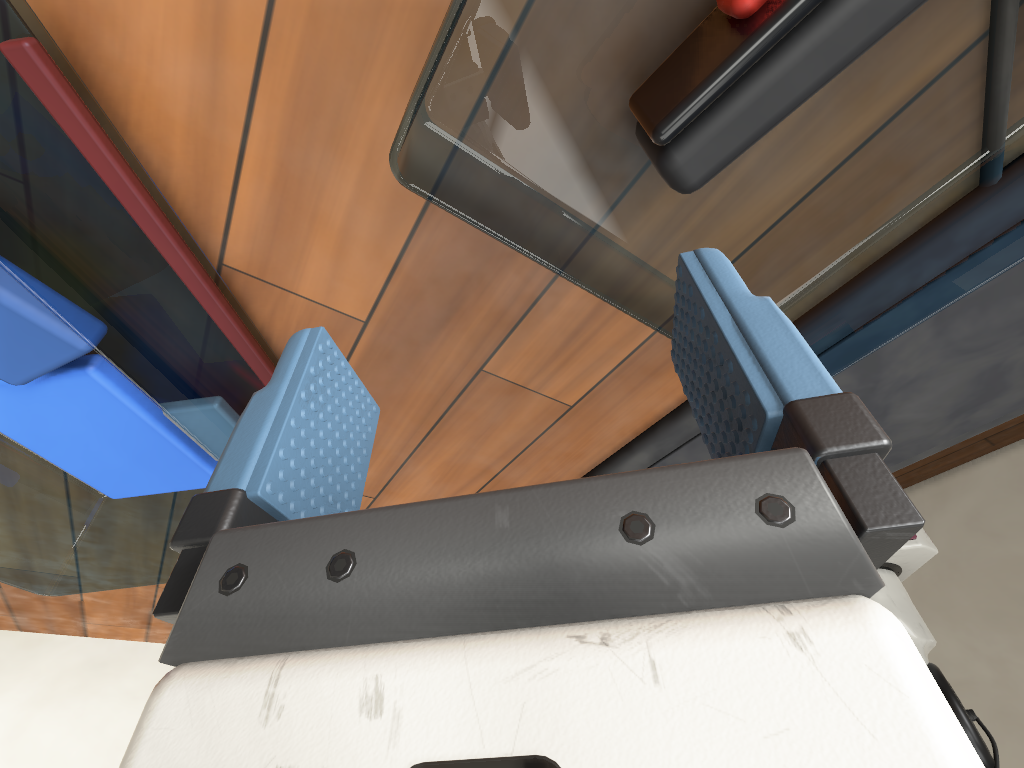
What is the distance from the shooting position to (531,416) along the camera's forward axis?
346 millimetres

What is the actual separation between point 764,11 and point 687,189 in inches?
2.09

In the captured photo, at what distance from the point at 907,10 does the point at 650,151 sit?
78 mm

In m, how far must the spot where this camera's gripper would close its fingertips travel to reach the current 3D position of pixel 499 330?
0.152

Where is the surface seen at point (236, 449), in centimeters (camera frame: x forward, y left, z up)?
(9.6, 5.9, -1.4)

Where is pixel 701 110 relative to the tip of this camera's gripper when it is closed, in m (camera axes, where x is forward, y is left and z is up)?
(0.020, -0.065, 0.080)

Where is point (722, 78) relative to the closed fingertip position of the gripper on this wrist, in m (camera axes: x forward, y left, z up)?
(0.013, -0.069, 0.086)

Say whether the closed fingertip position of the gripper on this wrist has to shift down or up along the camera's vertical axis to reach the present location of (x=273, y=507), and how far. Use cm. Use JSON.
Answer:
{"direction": "down", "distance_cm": 3.8}

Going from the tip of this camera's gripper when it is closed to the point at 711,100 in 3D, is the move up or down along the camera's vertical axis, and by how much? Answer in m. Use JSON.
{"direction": "up", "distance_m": 0.082}

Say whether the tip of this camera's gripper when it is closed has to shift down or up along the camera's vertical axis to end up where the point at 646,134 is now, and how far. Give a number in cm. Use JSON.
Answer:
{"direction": "up", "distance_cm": 8.6}

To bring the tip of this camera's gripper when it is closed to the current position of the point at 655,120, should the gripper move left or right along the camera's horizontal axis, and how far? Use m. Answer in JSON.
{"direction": "right", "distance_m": 0.052}

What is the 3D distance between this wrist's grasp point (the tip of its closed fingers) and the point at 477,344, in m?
0.161

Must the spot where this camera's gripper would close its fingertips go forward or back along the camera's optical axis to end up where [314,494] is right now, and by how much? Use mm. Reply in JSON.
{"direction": "back", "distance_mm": 25}

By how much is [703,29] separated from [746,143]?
0.151ft

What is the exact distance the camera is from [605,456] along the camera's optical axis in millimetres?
392

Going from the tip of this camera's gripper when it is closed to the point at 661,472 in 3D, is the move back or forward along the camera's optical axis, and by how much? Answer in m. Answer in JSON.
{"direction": "back", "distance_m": 0.066}

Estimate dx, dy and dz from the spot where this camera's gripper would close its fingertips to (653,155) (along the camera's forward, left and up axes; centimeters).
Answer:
(3.8, -5.5, 7.4)

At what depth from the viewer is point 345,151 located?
201 millimetres

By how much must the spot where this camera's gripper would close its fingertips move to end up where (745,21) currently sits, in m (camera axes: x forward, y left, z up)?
(0.013, -0.076, 0.104)

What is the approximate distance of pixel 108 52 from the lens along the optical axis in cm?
17.2
